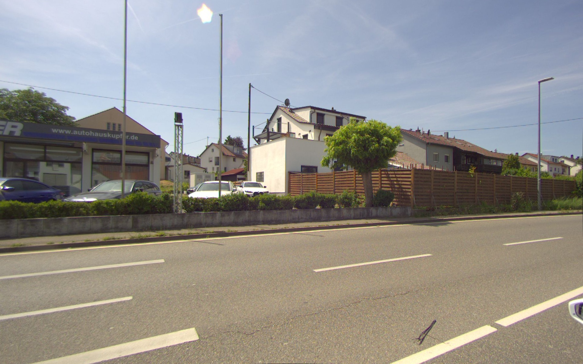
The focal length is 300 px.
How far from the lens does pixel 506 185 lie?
723 inches

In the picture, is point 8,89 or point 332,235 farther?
point 8,89

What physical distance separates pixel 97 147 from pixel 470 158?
51799 millimetres

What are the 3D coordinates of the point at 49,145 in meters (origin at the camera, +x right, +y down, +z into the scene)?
(-14.48, -2.19, 17.68)

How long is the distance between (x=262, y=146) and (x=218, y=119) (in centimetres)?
1633

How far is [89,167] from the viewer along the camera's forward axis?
18394 mm

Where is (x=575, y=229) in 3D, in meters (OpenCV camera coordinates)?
(9.80, 1.52, 10.41)

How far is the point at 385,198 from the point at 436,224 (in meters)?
2.65

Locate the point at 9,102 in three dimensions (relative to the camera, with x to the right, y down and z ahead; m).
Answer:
(-30.90, -8.53, 32.45)

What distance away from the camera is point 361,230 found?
30.6 feet

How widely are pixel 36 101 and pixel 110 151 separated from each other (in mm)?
23515

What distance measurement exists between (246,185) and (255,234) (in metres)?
13.1

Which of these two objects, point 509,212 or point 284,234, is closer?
point 284,234

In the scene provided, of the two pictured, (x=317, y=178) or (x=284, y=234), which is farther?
(x=317, y=178)

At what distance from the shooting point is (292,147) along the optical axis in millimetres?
23941

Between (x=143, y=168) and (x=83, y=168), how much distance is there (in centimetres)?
532

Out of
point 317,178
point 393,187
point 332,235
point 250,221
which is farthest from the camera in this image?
point 317,178

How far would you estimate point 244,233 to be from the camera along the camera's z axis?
8626 mm

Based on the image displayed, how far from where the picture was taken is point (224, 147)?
7984 cm

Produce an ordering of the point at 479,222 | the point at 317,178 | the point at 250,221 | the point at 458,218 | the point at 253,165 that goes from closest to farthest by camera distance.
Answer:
1. the point at 250,221
2. the point at 479,222
3. the point at 458,218
4. the point at 317,178
5. the point at 253,165

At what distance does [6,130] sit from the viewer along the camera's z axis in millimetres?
14671

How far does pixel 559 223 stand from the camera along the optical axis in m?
12.1

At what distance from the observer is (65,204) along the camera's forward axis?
8.17 metres
